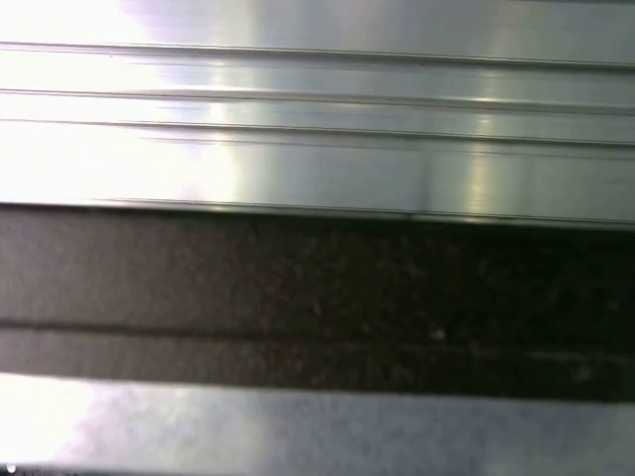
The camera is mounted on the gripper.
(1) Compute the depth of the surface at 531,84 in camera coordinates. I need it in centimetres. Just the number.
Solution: 20
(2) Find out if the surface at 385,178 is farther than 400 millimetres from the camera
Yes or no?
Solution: No.
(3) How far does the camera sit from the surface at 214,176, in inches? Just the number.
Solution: 8
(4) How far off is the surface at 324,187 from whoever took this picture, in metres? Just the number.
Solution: 0.21
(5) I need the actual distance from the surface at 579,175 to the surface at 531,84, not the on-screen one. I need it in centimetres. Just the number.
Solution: 5
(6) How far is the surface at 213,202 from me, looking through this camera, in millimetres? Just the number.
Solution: 207
